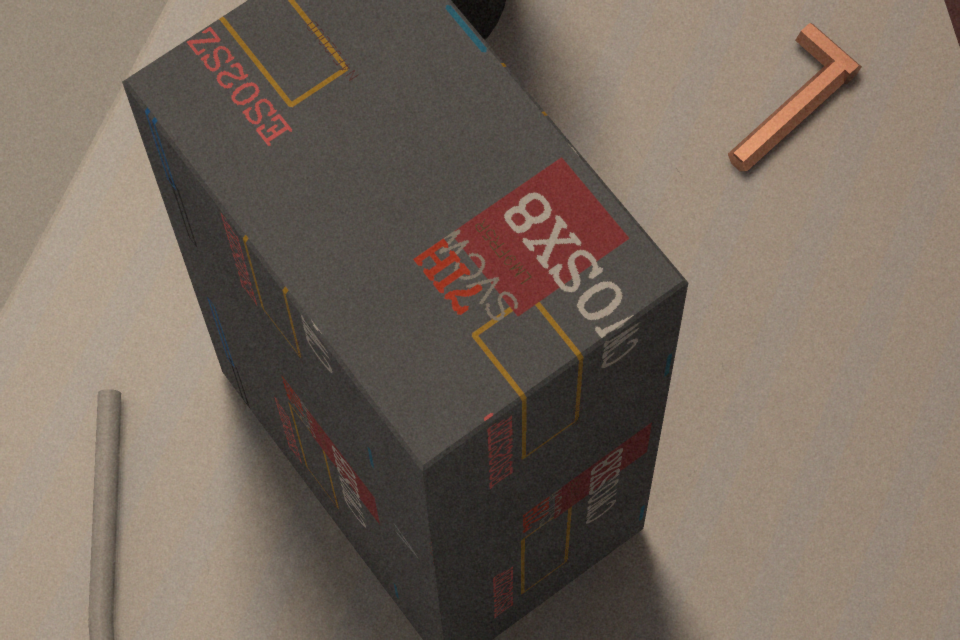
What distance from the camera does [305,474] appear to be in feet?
1.99

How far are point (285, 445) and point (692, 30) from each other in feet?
0.56

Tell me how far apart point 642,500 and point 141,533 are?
13.3 centimetres

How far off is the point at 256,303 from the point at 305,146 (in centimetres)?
4.6

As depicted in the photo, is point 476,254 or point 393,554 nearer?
point 476,254

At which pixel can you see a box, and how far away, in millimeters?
(418,295), 450 millimeters

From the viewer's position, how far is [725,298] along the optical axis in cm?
63.5

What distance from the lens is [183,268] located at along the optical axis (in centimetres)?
64.0

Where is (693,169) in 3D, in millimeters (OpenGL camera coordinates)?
(59, 42, -649)

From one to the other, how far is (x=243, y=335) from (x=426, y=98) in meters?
0.10

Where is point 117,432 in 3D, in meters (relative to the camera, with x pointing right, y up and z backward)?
(-0.096, -0.030, -0.619)

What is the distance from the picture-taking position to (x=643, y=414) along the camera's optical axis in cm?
51.2

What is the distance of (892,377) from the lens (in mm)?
626

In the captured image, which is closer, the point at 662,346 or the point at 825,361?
the point at 662,346

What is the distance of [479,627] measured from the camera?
57.9cm

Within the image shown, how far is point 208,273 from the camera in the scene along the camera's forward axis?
53.1cm

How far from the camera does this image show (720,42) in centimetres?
66.3

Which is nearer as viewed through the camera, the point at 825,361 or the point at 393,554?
the point at 393,554
